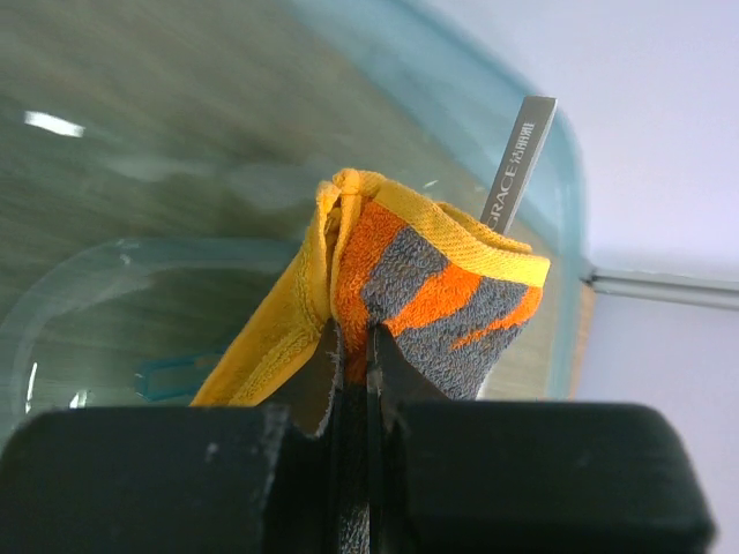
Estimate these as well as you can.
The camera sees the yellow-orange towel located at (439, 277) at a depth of 132 millimetres.
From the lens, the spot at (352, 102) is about 211 millimetres away.
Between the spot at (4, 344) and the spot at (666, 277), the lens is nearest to the spot at (4, 344).
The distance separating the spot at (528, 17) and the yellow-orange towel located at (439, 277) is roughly 144 millimetres.
